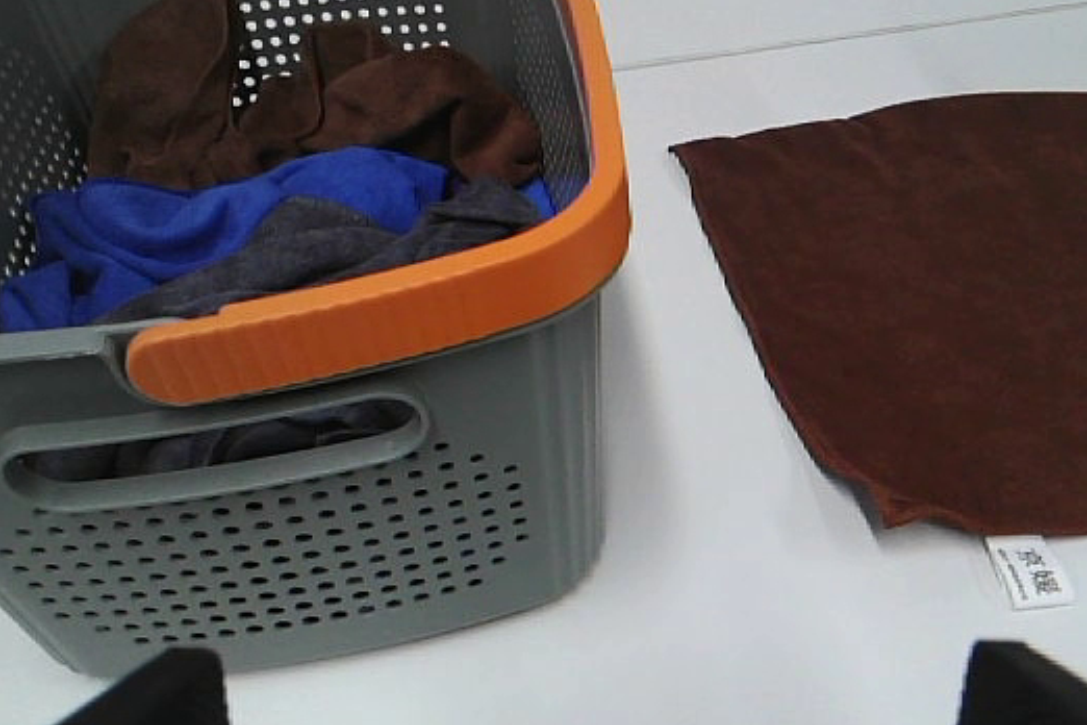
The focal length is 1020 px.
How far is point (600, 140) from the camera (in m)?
0.309
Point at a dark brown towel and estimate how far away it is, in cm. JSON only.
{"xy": [167, 130], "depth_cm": 53.3}
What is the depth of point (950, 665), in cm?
39.9
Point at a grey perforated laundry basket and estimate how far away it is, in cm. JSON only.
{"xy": [454, 519], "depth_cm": 35.9}
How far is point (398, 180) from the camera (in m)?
0.496
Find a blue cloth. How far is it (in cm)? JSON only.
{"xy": [117, 238], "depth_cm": 45.7}
